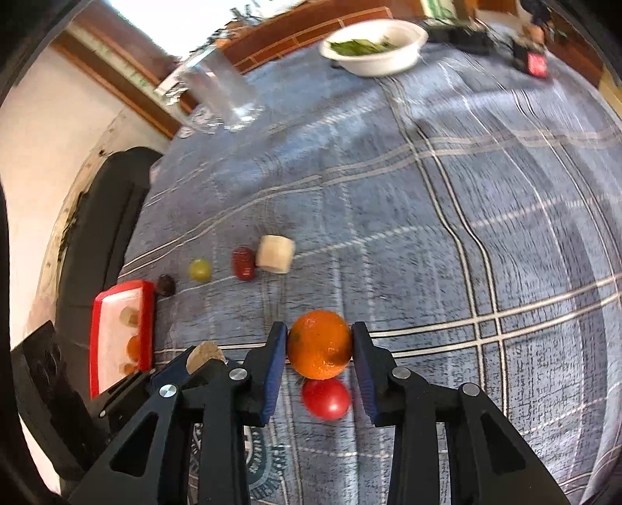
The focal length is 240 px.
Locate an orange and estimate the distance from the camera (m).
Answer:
(320, 345), 0.106 m

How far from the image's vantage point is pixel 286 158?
0.24 metres

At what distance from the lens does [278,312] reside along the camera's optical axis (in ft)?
0.62

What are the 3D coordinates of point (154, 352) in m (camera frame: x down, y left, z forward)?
(0.112, 0.214, 0.248)

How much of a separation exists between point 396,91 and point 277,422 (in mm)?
326

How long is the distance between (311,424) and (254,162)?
0.859 ft

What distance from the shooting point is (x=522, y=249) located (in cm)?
12.1

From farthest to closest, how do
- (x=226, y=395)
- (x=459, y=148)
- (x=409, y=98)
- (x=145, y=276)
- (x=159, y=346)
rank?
(x=145, y=276) > (x=159, y=346) > (x=409, y=98) > (x=459, y=148) > (x=226, y=395)

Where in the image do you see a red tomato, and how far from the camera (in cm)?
(325, 398), 12.9 cm

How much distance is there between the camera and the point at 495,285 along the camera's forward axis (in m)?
0.13

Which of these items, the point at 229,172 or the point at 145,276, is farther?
the point at 145,276

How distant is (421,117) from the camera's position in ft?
0.63

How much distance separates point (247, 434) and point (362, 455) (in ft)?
0.33

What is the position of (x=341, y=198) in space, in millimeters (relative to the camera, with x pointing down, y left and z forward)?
(-59, -21, 197)

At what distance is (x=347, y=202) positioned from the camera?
0.637 feet

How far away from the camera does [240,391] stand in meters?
0.07

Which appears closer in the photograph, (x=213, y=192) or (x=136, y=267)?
(x=213, y=192)

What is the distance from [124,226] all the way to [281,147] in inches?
40.78

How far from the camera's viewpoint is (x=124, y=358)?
0.26 meters
